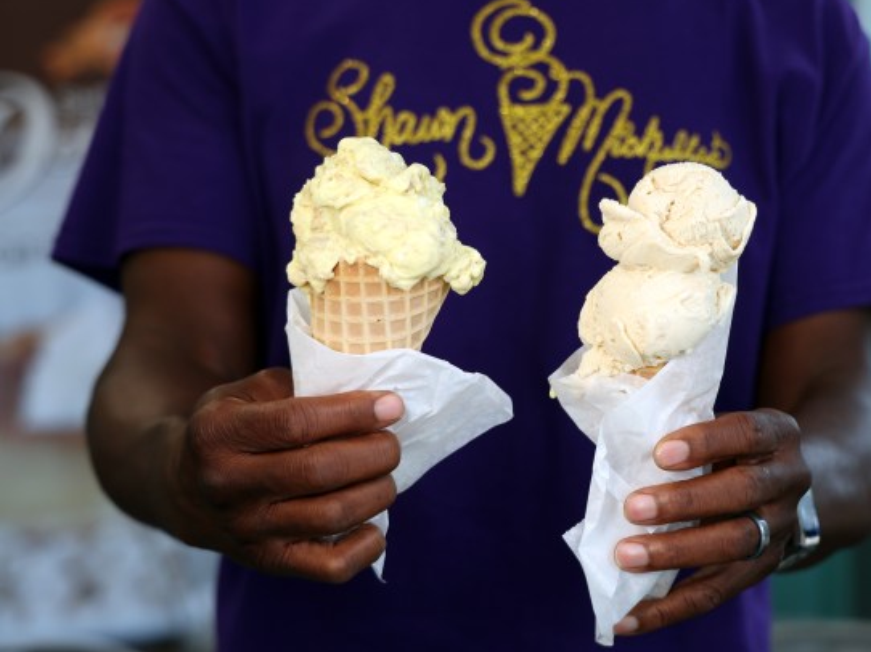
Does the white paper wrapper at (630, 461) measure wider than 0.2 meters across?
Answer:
No.
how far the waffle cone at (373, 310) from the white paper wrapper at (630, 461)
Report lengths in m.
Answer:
0.183 meters.
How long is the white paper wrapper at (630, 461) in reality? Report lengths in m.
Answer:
0.241 meters.
